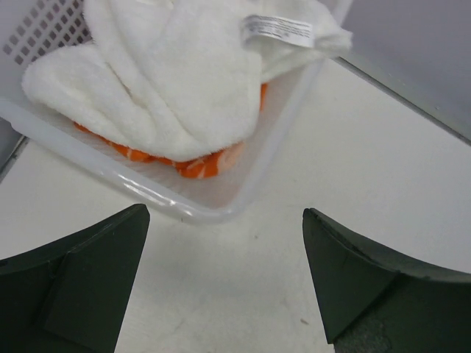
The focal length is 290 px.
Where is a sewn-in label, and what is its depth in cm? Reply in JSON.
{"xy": [278, 29], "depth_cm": 26.7}
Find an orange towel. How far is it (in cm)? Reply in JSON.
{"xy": [198, 165], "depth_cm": 31.9}
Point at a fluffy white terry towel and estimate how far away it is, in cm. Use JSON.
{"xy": [183, 80], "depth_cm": 27.4}
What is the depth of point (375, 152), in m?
0.424
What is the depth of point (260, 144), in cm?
28.2
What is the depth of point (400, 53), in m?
0.428
